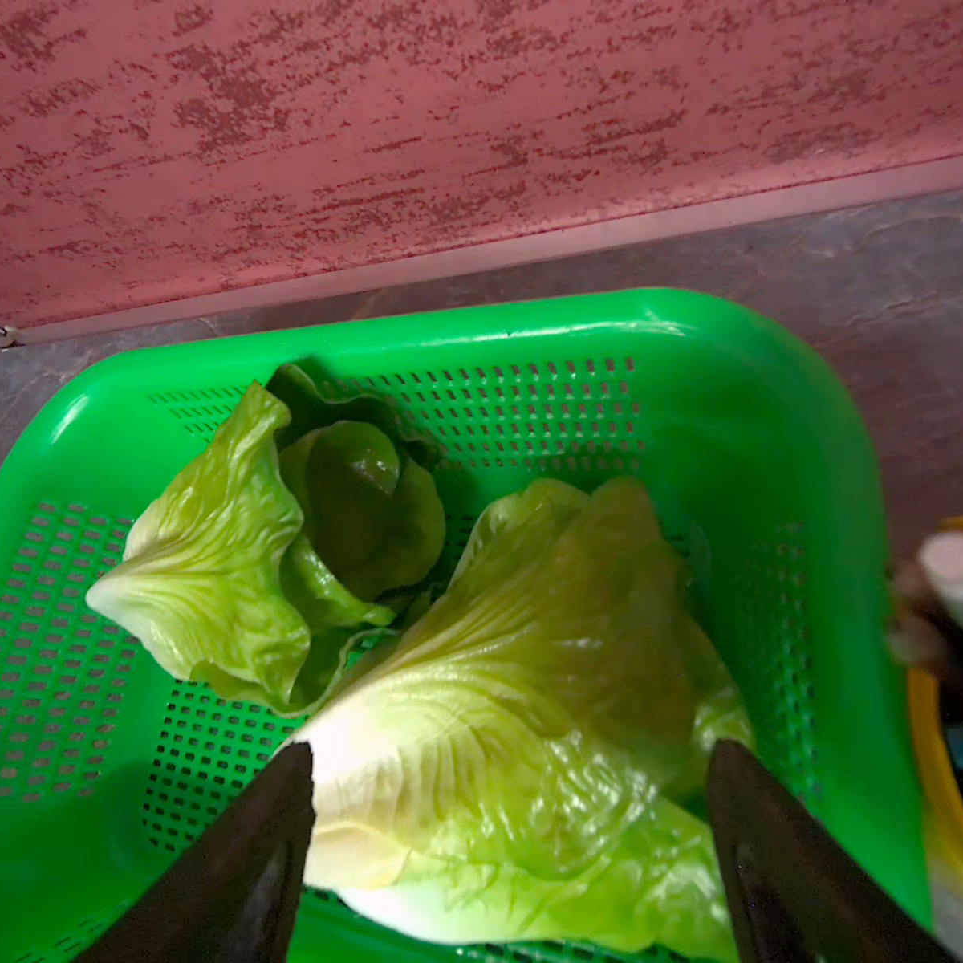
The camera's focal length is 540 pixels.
fingertip distance (the green basket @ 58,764): 30.0 cm
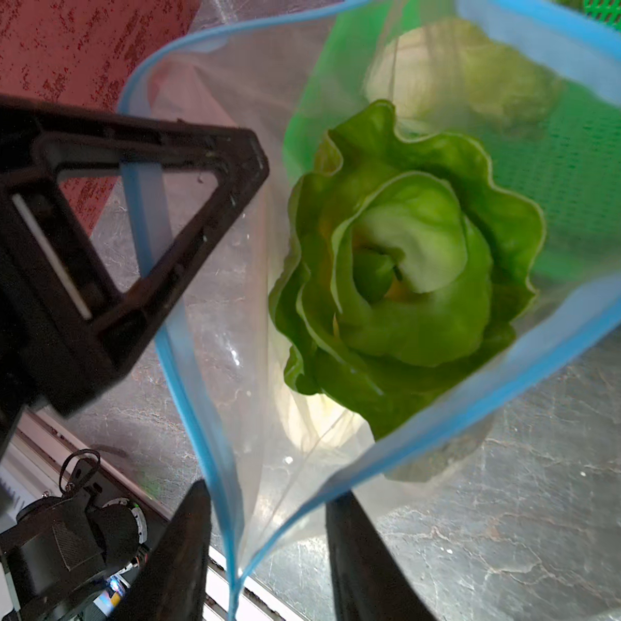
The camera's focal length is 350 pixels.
fingertip distance (the cabbage @ 400,292): 9.2 cm
